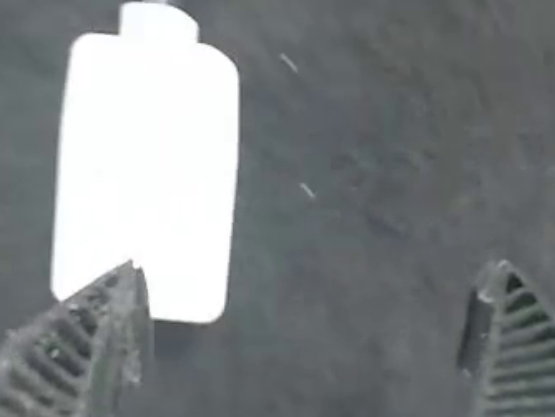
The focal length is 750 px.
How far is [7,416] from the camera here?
91mm

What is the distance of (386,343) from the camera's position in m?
0.16

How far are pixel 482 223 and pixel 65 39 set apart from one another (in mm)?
96

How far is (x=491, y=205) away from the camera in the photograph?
0.549 ft

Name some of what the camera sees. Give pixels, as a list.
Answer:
- white socket block (145, 175)

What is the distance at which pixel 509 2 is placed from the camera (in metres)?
0.17

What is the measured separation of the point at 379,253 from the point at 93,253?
0.06 m

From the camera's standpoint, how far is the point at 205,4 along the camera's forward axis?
0.15 m

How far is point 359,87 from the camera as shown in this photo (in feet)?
0.53

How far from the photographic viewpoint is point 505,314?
114 millimetres

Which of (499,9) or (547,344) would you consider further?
(499,9)

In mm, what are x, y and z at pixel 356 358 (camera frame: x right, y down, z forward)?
(17, 32, 163)

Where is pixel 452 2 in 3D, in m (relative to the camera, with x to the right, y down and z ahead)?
(0.037, -0.044, 0.165)

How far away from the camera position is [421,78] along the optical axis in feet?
0.54

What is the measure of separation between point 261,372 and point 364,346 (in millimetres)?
23

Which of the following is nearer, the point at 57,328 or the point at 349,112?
the point at 57,328
